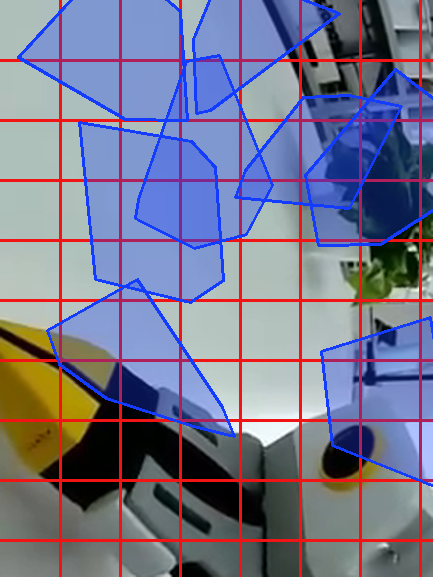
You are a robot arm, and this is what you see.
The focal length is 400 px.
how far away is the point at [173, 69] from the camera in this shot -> 323 mm or so.
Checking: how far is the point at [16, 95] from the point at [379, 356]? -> approx 2079 mm
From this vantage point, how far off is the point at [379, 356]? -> I'd estimate 1960 mm.
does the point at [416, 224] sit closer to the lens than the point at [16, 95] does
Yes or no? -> No.
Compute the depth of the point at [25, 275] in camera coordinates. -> Somewhere near 166 mm.
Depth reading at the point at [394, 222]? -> That's 677 mm.
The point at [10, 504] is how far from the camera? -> Roughly 142 mm from the viewpoint.
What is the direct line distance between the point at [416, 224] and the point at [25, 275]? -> I get 689 mm.
